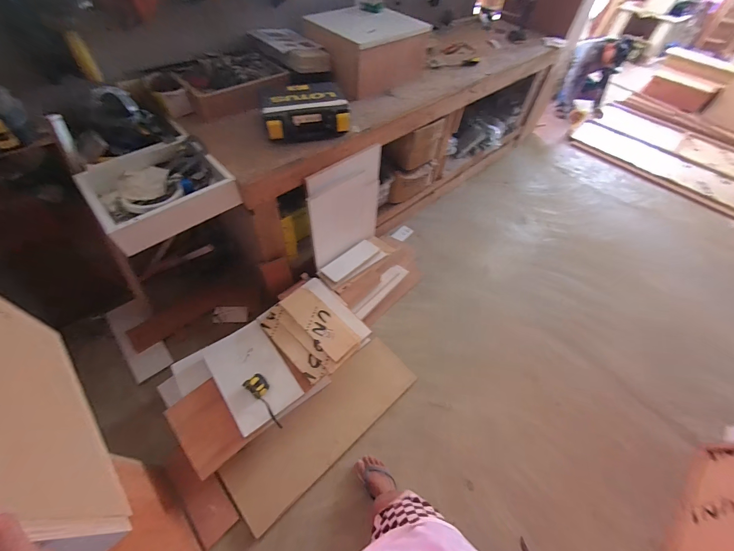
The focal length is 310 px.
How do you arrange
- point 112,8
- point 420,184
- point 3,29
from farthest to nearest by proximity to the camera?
point 420,184 → point 112,8 → point 3,29

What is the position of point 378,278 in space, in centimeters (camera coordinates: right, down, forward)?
(6.5, 1.6, 169.2)

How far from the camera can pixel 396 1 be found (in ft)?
6.298

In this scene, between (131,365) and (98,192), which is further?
(131,365)

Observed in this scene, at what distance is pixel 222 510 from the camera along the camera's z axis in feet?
3.867

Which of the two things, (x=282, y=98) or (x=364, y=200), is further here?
(x=364, y=200)

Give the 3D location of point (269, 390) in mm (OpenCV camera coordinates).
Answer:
(-385, 454, 1225)

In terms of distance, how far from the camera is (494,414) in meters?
1.610

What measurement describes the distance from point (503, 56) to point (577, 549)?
2.603 m

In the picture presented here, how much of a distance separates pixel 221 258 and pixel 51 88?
89.8 centimetres

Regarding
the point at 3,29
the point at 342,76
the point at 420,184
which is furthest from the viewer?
the point at 420,184

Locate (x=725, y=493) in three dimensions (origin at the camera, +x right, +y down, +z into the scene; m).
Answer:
(1.378, 0.839, 1.191)

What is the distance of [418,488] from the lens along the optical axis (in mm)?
1319

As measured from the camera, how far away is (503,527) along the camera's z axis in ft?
4.135

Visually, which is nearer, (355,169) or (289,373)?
(289,373)

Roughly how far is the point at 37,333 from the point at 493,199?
258.3 cm

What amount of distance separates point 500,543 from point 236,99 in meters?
2.120

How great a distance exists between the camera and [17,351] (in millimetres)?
482

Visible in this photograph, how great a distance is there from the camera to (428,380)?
1.478 meters

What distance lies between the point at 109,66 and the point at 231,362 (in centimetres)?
119.6

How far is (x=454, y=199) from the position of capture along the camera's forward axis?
243.5 centimetres

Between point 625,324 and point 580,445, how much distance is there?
0.752m

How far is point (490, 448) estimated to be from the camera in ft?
4.739
